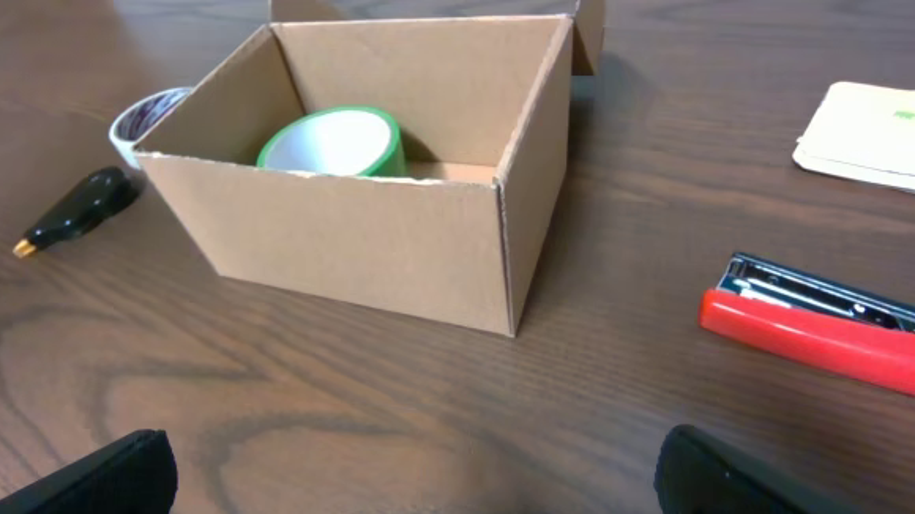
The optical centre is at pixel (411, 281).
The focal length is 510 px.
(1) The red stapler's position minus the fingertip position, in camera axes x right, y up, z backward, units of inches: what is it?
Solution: [6.3, 0.9, -4.8]
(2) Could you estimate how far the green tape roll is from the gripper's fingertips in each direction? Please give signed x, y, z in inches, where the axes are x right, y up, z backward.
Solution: [-1.7, 5.0, -9.3]
